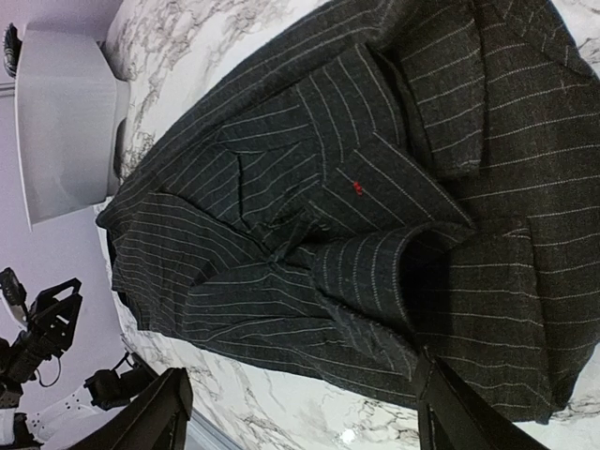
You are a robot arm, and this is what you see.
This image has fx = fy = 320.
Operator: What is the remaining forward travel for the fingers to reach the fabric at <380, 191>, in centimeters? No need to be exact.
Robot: Looks like 6 cm.
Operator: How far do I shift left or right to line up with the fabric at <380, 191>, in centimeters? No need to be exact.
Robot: I'd say 4 cm right.
